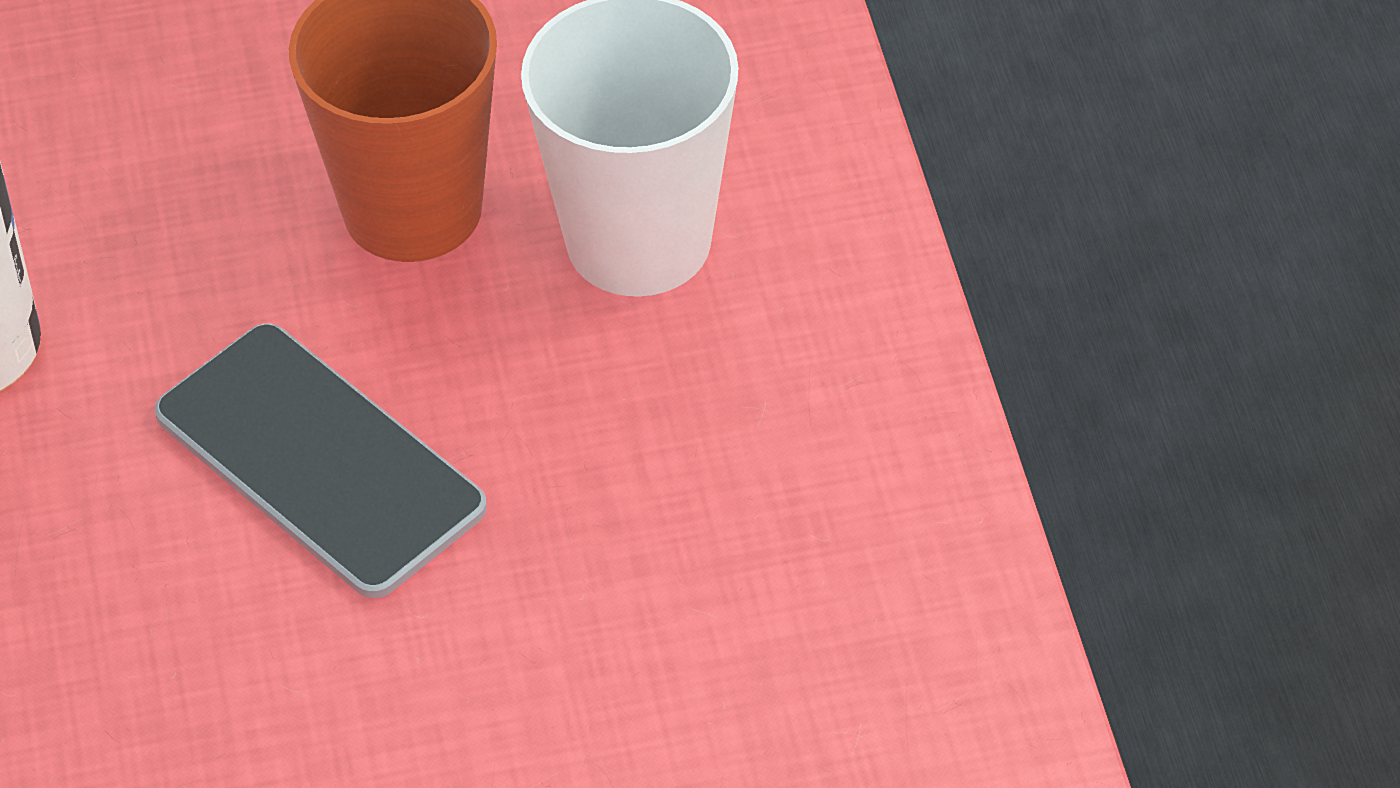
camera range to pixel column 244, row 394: 1.69 metres.
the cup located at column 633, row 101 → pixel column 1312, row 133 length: 1.39 metres.
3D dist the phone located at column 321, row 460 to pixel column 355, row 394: 0.04 metres.
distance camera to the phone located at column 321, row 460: 1.67 metres.
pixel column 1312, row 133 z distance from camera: 3.03 metres.
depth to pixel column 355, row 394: 1.69 metres.
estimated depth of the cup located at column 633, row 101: 1.73 metres.
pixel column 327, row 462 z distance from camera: 1.67 metres.
